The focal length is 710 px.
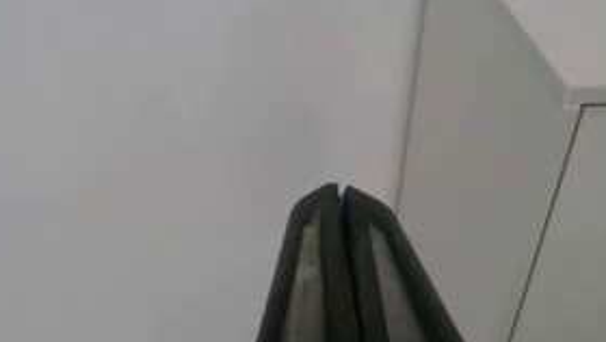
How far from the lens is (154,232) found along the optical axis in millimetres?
609

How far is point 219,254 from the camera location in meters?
0.63

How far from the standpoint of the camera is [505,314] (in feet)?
1.15

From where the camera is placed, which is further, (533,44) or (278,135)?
(278,135)

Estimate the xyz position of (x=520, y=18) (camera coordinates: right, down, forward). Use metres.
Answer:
(0.094, -0.066, 0.321)

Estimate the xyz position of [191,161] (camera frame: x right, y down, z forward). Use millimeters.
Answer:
(-89, -7, 569)

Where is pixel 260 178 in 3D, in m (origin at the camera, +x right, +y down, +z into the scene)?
(-0.035, 0.007, 0.584)

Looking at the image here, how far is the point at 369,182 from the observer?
596 mm

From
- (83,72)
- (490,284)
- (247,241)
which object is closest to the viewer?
(490,284)

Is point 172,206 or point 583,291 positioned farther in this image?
point 172,206

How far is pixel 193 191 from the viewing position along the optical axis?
58.7 centimetres

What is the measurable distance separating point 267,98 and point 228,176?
3.06 inches

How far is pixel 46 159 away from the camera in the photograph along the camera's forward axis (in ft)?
1.82

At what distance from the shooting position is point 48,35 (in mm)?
498

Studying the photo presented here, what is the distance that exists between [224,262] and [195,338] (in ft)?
0.35

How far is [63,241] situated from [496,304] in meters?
0.39

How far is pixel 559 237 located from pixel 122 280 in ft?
1.43

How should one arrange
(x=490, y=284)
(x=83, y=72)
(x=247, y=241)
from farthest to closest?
(x=247, y=241) > (x=83, y=72) > (x=490, y=284)

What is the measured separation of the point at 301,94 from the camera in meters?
0.54

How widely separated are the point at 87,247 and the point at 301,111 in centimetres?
22.5

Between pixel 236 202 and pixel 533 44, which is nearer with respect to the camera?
pixel 533 44

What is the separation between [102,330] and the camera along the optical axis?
2.215 feet

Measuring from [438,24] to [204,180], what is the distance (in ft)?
0.73
